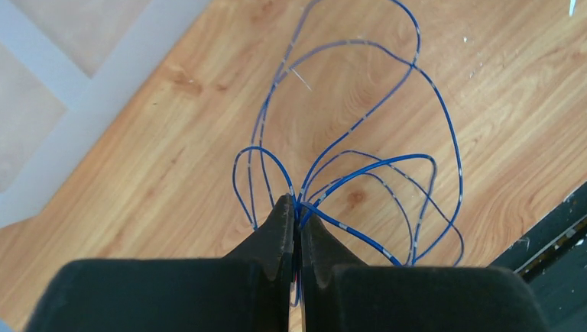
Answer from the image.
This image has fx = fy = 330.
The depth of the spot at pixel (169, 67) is 274 mm.
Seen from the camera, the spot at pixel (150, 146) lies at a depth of 288 mm.
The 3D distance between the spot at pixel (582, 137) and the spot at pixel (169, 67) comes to 323 mm.
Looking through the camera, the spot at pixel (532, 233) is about 257 mm away.
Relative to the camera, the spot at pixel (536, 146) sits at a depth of 242 mm.
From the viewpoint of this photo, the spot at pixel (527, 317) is 31 mm away.
